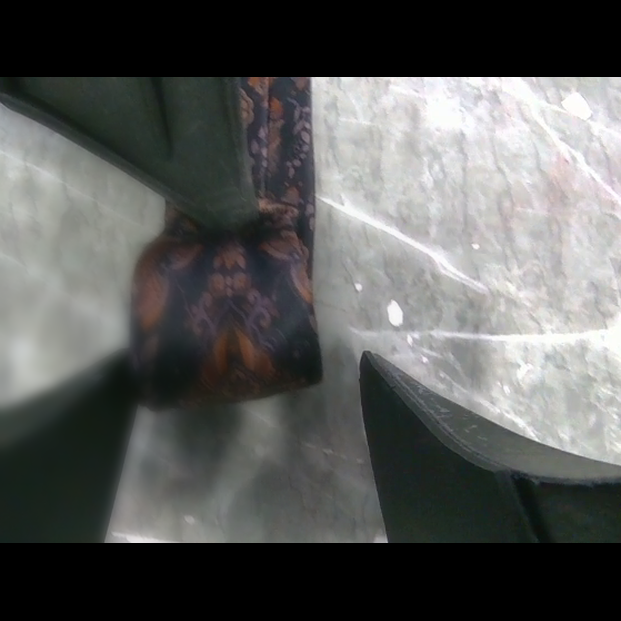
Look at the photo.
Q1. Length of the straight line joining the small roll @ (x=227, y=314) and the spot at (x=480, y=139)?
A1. About 12 centimetres apart.

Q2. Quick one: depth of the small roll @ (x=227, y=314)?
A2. About 12 centimetres from the camera.

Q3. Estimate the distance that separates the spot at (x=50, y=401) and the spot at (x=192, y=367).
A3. I'd say 3 centimetres.

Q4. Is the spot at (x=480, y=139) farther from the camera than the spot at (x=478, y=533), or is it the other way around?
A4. The more distant is the spot at (x=480, y=139).

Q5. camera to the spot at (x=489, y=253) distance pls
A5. Looks like 17 centimetres.

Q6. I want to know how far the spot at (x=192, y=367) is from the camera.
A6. Around 12 centimetres.

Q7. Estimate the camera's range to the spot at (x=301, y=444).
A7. The spot at (x=301, y=444) sits about 16 centimetres away.

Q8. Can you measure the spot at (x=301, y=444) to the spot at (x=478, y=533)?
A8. Around 9 centimetres, point to point.

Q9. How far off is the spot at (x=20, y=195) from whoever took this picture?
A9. Somewhere near 17 centimetres.

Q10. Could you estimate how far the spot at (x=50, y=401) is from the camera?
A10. Approximately 9 centimetres.

